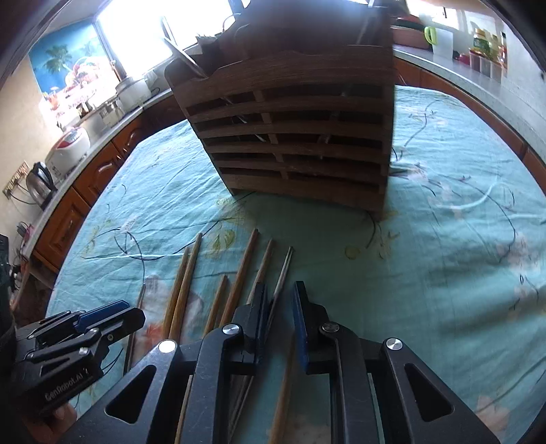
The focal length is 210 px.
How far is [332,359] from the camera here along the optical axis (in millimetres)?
62

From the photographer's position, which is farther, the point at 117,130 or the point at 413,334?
the point at 117,130

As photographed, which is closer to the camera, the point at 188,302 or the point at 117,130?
the point at 188,302

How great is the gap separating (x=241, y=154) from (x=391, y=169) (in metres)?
0.13

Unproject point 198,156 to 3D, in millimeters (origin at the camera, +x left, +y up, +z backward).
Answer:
(113, 112, -273)

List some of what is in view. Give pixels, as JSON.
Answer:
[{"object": "rice cooker", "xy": [68, 147]}, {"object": "kettle", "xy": [39, 184]}]

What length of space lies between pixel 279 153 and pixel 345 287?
0.10 metres

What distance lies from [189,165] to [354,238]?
0.779 feet

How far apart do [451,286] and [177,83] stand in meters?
0.23

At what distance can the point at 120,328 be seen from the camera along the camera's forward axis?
107mm

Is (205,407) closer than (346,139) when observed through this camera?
Yes

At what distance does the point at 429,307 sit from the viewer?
0.10 metres

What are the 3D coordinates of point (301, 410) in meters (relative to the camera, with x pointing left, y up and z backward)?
(-0.013, -0.094, -0.083)

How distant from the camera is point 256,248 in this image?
15.3 cm

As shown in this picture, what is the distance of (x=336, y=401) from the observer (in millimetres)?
43

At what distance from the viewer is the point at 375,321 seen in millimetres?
102

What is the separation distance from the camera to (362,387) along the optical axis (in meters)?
0.04

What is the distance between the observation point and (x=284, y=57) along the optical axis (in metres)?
0.07
